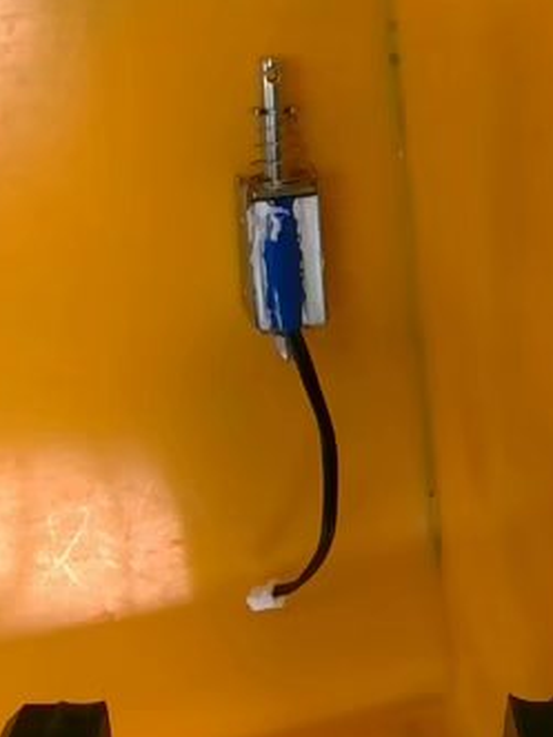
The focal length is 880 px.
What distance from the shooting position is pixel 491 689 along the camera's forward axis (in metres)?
0.211

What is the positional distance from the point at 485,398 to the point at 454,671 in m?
0.106

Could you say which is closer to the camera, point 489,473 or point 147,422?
point 489,473

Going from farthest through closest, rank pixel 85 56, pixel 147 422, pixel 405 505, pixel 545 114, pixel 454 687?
pixel 454 687
pixel 405 505
pixel 147 422
pixel 85 56
pixel 545 114

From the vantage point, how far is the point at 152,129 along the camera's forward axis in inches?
6.70

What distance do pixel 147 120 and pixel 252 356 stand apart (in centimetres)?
5.6

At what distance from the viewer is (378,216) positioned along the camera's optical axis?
7.29 inches

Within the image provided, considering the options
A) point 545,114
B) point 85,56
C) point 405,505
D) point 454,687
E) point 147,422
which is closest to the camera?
point 545,114

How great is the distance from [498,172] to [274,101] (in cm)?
4.8

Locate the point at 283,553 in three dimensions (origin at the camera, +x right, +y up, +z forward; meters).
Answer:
(0.002, -0.046, 0.219)

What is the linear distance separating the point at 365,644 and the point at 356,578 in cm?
2.3

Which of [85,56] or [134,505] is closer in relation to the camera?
[85,56]

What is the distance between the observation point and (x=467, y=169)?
0.152 metres

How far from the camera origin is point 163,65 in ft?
0.542

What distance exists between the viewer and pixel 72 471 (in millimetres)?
200

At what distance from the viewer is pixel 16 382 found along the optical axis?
18.9 cm

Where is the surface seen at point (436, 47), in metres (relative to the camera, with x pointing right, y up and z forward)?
(0.029, 0.058, 0.154)

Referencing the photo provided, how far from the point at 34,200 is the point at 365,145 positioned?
0.068 meters

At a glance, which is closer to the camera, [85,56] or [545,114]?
[545,114]

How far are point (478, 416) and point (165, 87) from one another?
0.294 ft

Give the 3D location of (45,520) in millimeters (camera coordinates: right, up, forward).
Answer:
(-53, -35, 204)

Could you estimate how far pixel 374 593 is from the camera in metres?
0.229

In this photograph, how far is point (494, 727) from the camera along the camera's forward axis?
0.216 meters
